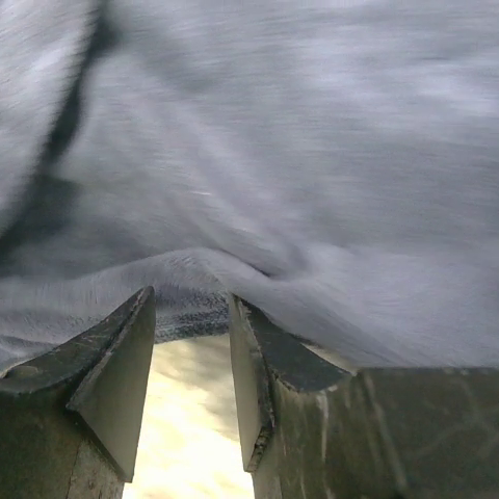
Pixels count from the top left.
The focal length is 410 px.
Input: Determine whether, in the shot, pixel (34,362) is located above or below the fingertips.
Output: In the shot, pixel (34,362) is below the fingertips.
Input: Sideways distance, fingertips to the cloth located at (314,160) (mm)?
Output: For the cloth located at (314,160): 40 millimeters to the right.
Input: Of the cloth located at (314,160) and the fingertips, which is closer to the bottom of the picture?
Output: The fingertips are nearer the bottom of the picture than the cloth located at (314,160).
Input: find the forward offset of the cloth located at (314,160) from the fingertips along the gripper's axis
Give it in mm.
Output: About 25 millimeters along the axis.
